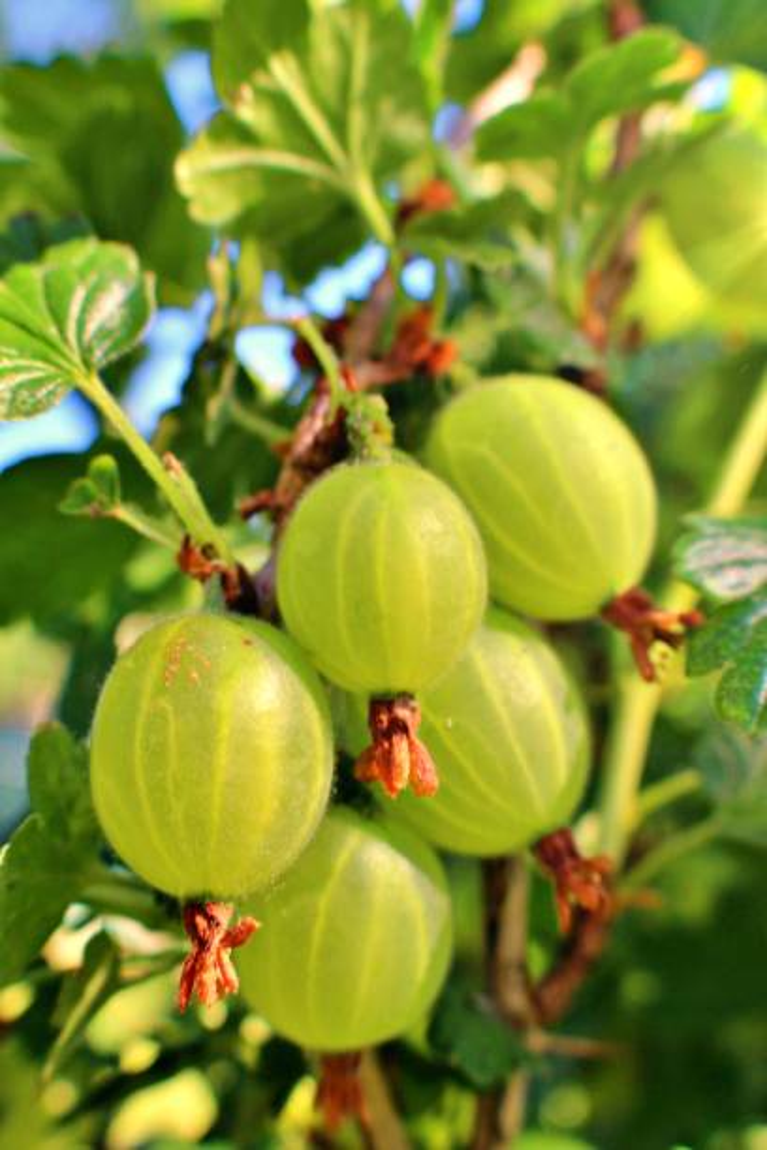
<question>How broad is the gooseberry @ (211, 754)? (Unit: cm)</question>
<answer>approx. 1.8 centimeters</answer>
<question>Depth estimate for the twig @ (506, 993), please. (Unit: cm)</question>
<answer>approx. 18.8 centimeters</answer>
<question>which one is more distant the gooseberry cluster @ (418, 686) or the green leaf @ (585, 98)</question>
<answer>the green leaf</answer>
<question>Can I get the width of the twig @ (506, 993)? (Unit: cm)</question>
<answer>approx. 0.4 centimeters</answer>
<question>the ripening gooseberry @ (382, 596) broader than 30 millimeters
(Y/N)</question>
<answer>N</answer>
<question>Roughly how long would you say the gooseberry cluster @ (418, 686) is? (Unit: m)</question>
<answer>approx. 0.058 meters</answer>
